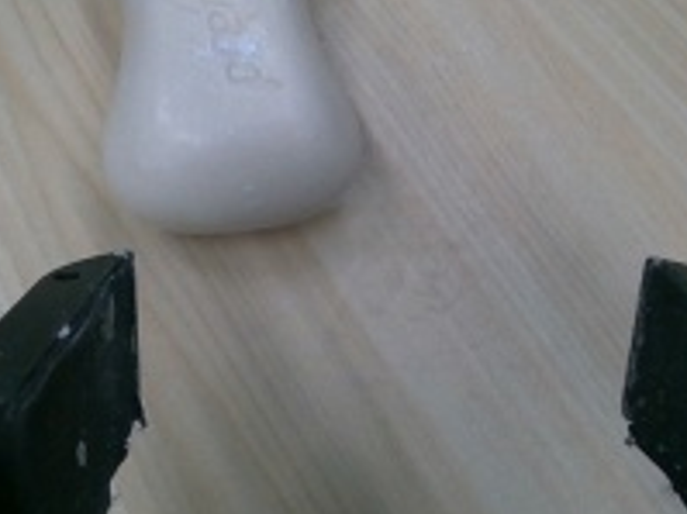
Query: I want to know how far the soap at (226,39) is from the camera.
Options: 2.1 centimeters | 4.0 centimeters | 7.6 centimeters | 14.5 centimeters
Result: 14.5 centimeters
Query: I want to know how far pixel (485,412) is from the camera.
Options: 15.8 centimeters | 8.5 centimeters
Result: 15.8 centimeters
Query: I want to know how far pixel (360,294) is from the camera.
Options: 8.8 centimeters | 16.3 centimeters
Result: 16.3 centimeters
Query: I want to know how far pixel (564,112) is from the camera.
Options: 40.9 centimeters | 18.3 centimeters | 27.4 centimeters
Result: 18.3 centimeters
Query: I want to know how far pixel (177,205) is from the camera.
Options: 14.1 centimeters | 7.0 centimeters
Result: 14.1 centimeters
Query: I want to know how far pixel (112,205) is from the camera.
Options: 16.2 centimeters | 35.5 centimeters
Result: 16.2 centimeters
